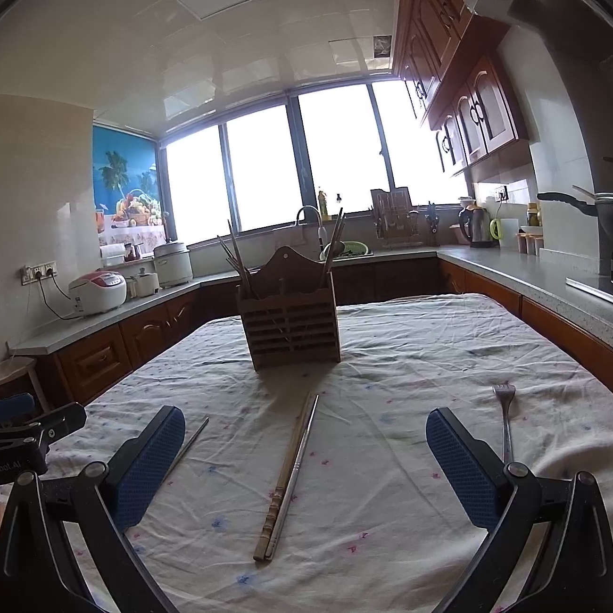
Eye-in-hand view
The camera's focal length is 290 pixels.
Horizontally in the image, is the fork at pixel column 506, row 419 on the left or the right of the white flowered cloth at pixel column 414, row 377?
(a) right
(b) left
(a)

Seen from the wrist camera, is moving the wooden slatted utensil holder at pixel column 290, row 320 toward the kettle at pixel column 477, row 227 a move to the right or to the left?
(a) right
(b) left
(a)

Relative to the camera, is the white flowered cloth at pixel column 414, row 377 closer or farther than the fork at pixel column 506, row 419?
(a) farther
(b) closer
(a)

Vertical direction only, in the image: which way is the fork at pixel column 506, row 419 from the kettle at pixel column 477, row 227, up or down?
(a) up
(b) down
(b)

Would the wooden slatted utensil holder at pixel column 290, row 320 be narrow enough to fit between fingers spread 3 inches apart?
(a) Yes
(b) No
(b)

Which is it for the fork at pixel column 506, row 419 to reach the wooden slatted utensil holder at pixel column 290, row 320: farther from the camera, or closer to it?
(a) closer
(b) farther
(b)

